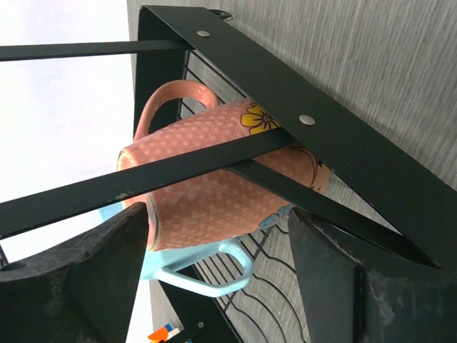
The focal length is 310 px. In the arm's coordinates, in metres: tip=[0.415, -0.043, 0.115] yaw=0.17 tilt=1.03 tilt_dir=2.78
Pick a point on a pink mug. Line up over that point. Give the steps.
Pink mug: pixel (213, 207)
Going straight down, the gripper lands at: (217, 212)
Gap right in the picture ≈ 0.002 m
Gap up in the picture ≈ 0.004 m
Picture right, in the arm's axes = (cos(yaw), sin(yaw)) = (cos(0.17), sin(0.17)) = (0.986, 0.169)
Picture up, in the arm's axes = (-sin(yaw), cos(yaw)) = (-0.169, 0.986)
Move = gap right × picture right + gap up × picture up = 0.002 × (0.986, 0.169) + 0.004 × (-0.169, 0.986) = (0.001, 0.004) m
New position = tip + move = (0.415, -0.043) + (0.001, 0.004) = (0.416, -0.039) m
Distance to move = √(0.001² + 0.004²) = 0.004 m
Lined up already (within 0.02 m)? 0.004 < 0.02, so yes
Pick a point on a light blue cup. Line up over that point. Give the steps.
Light blue cup: pixel (163, 262)
Going straight down, the gripper lands at: (217, 212)
Gap right in the picture ≈ -0.065 m
Gap up in the picture ≈ -0.074 m
Picture right, in the arm's axes = (cos(yaw), sin(yaw)) = (cos(0.17), sin(0.17)) = (0.986, 0.169)
Picture up, in the arm's axes = (-sin(yaw), cos(yaw)) = (-0.169, 0.986)
Move = gap right × picture right + gap up × picture up = -0.065 × (0.986, 0.169) + (-0.074) × (-0.169, 0.986) = (-0.052, -0.084) m
New position = tip + move = (0.415, -0.043) + (-0.052, -0.084) = (0.363, -0.127) m
Distance to move = √((-0.052)² + (-0.084)²) = 0.099 m
Lined up already (within 0.02 m)? 0.099 ≥ 0.02, so no
